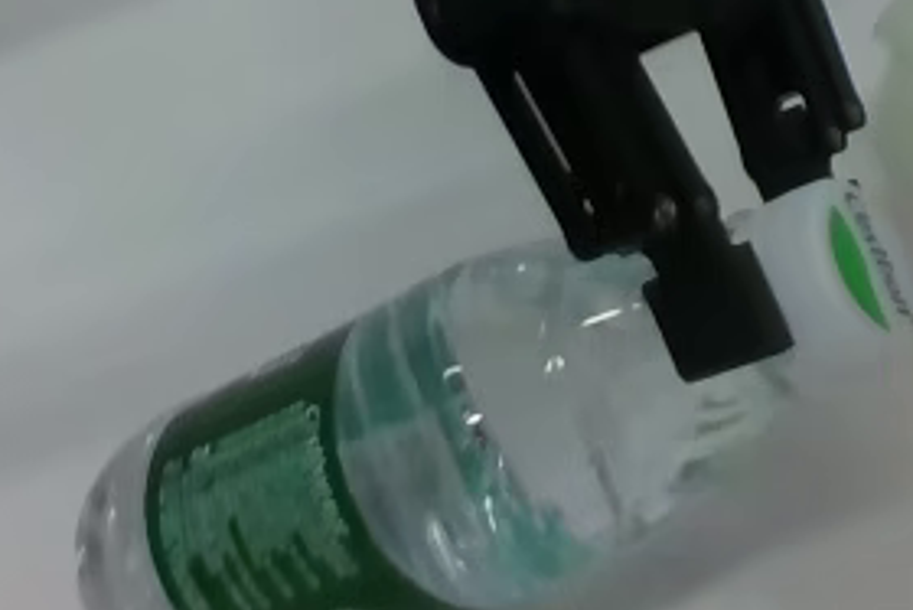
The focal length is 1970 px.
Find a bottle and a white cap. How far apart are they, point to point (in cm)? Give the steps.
Bottle: pixel (405, 481), depth ≈ 34.4 cm
White cap: pixel (833, 256), depth ≈ 33.3 cm
Gap in the image plane ≈ 8.3 cm
Depth gap = 34.4 − 33.3 = 1.1 cm
Total distance = √(gap in the image plane² + depth gap²) = √(8.3² + 1.1²) = 8.4 cm
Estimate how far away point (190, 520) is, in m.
0.37
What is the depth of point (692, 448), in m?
0.34
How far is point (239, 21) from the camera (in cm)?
73.9
